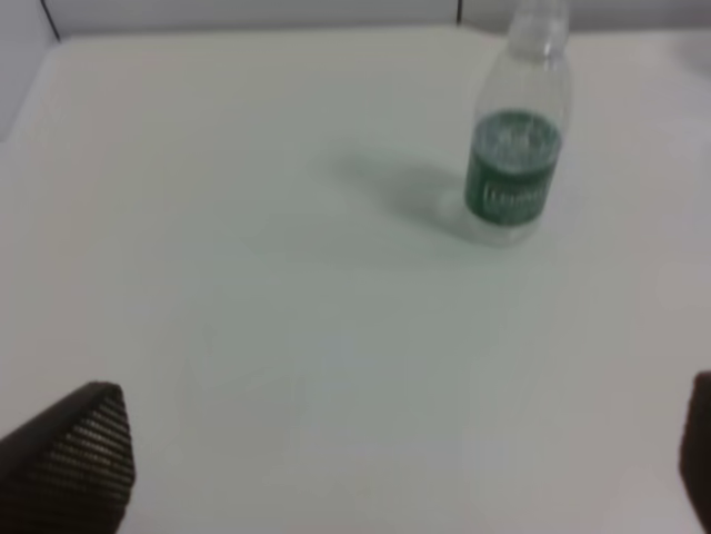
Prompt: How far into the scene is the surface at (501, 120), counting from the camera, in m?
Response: 0.426 meters.

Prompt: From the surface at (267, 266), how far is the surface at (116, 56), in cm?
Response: 37.0 centimeters.

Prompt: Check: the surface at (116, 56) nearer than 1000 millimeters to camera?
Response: Yes.

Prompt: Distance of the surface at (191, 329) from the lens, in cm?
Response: 44.6 centimeters.

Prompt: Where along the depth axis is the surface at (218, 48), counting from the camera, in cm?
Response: 72.2 centimeters.

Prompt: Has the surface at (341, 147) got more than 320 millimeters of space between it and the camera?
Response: Yes.

